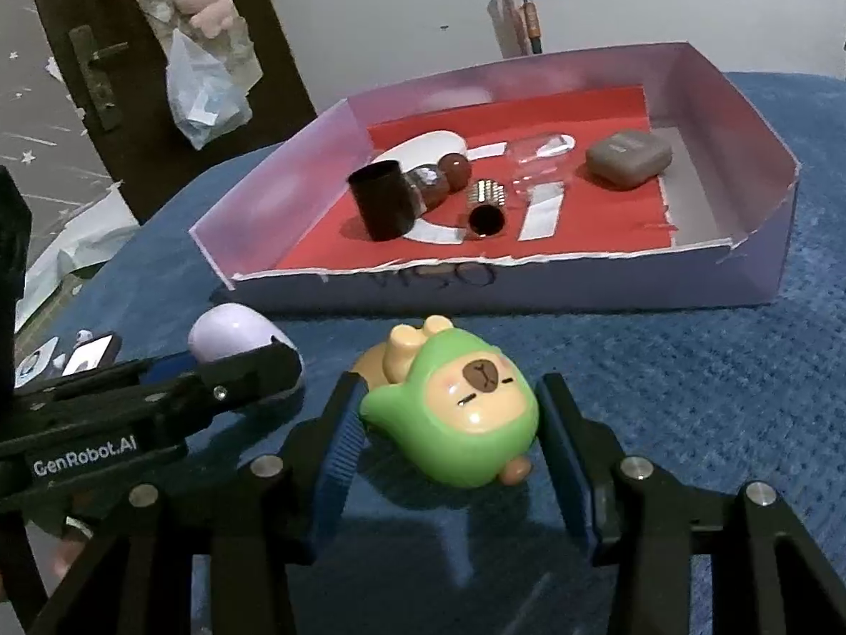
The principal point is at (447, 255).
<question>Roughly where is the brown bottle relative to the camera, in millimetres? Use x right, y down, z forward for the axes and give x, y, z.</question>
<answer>-5, -63, 298</answer>
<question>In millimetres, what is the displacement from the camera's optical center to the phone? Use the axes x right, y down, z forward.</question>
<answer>-336, 76, 289</answer>
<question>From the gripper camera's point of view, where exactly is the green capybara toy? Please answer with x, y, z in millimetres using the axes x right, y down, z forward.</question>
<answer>2, 37, 97</answer>
